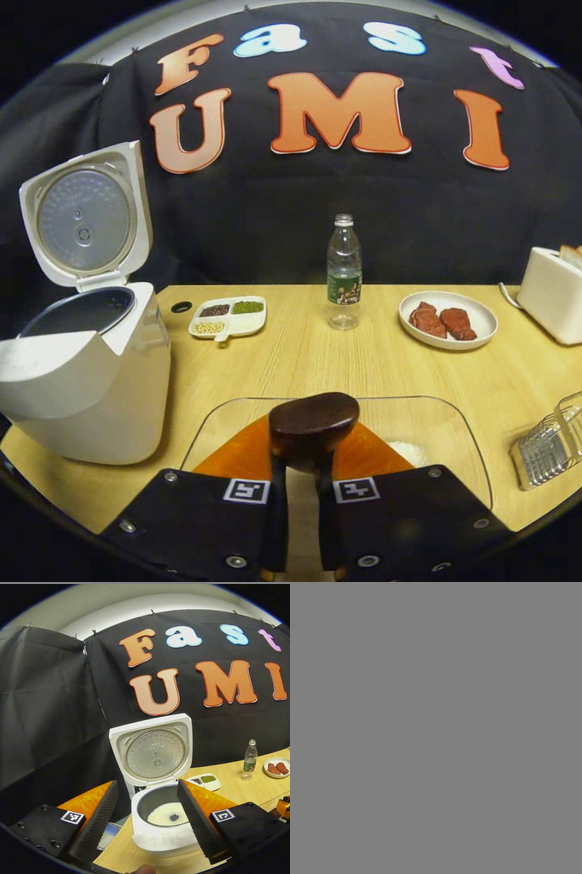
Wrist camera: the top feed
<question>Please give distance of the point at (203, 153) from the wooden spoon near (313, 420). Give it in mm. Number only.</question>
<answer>823</answer>
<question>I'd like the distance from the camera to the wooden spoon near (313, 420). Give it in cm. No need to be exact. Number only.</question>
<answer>8</answer>
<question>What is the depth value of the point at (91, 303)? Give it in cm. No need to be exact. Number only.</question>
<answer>36</answer>
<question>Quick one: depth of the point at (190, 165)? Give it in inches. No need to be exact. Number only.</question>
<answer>27</answer>
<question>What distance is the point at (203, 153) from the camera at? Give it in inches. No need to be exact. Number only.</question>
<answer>26</answer>
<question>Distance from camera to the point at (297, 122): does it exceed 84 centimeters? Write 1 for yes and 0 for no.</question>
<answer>0</answer>
